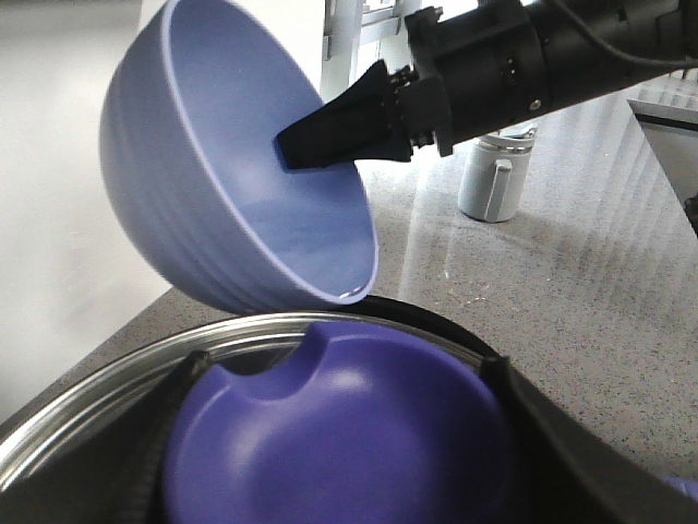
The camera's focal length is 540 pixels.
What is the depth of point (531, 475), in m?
0.09
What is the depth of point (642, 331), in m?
0.57
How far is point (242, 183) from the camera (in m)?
0.29
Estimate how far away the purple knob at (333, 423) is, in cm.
8.8
